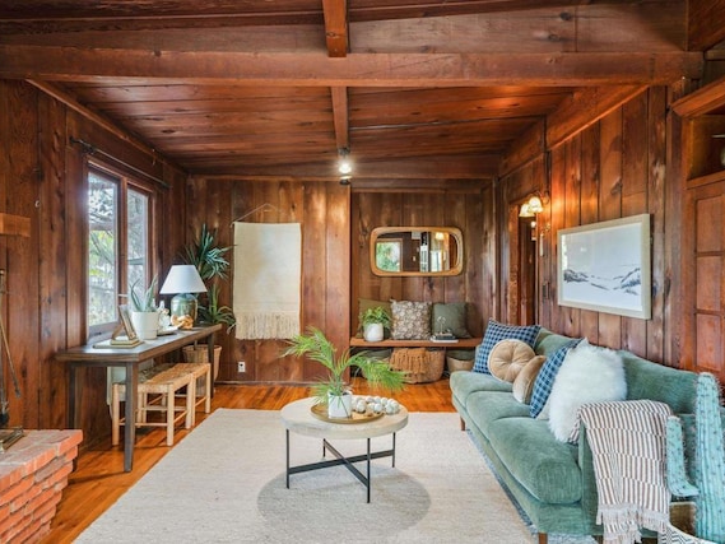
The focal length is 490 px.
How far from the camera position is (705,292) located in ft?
7.87

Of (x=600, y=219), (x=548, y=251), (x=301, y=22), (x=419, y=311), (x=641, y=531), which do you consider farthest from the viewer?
(x=419, y=311)

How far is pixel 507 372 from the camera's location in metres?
3.61

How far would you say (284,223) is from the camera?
5513 millimetres

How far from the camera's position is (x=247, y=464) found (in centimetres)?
321

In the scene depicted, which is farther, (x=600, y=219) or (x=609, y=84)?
(x=600, y=219)

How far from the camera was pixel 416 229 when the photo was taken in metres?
6.06

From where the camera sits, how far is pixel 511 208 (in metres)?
5.07

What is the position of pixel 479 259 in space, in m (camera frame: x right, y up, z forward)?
(1.47, 0.16, 6.11)

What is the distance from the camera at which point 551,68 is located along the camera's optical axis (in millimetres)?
2663

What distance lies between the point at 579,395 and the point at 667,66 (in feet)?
5.85

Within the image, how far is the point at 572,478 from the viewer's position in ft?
6.94

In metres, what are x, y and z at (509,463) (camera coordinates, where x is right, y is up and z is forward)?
(0.73, -0.96, 2.44)

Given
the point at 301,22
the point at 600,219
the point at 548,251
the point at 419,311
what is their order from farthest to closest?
the point at 419,311, the point at 548,251, the point at 600,219, the point at 301,22

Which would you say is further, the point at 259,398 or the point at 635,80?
the point at 259,398

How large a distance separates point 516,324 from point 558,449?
298 centimetres

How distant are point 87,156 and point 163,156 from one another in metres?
1.35

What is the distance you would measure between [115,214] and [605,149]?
374 cm

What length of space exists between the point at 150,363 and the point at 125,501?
1.78 metres

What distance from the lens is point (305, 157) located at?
16.6 ft

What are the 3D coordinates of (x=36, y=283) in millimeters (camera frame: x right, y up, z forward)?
(-1964, -69, 2896)

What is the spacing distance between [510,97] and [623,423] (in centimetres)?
250

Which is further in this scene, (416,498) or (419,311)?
(419,311)
